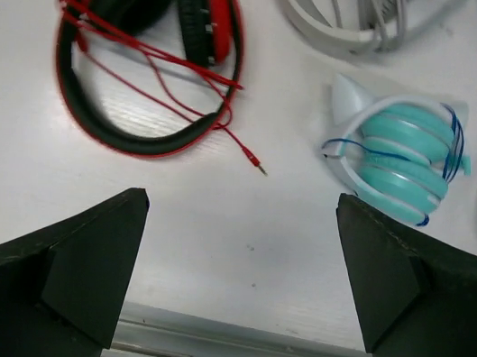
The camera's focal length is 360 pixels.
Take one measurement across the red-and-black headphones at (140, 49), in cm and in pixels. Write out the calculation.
Actual size ≈ 16.3 cm
Edge pixels: (57, 43), (242, 57)
Size in pixels = √((242 - 57)² + (57 - 43)²) = 186 px
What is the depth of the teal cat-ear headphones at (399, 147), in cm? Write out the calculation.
Actual size ≈ 11.2 cm
Edge pixels: (357, 113), (447, 187)
Size in pixels = √((447 - 357)² + (187 - 113)²) = 117 px
Depth = focal length × actual size / size in pixels = 360 × 11.2 / 117 = 34.5 cm
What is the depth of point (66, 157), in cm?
34.8
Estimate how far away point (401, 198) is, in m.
0.32
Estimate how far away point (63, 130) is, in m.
0.35
